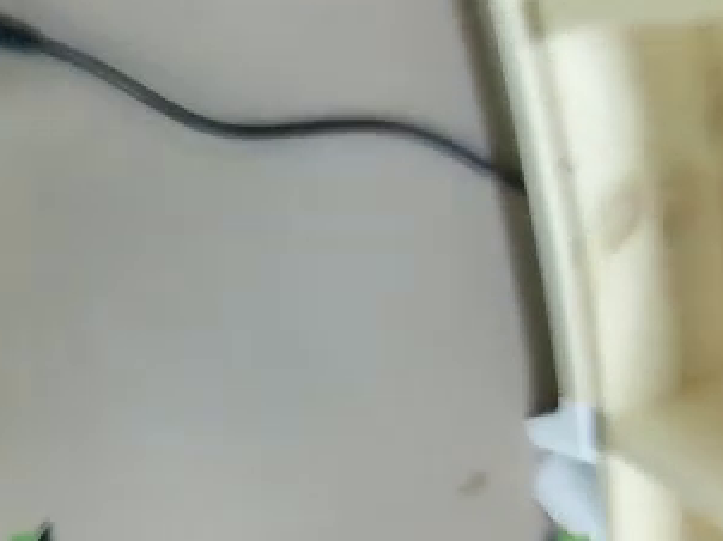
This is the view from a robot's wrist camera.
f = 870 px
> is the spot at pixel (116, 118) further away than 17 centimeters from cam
yes
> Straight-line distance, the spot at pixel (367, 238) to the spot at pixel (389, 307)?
around 3.5 centimeters
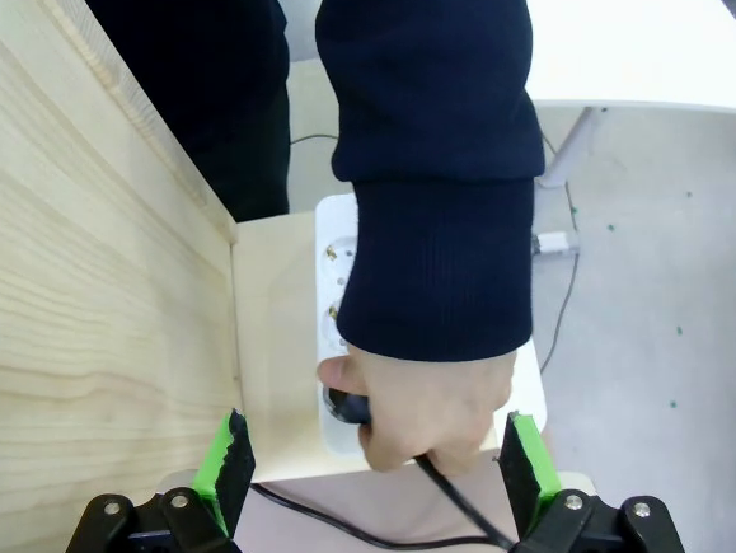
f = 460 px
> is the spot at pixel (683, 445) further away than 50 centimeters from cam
yes
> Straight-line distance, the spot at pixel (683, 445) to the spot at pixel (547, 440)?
around 50.5 centimeters
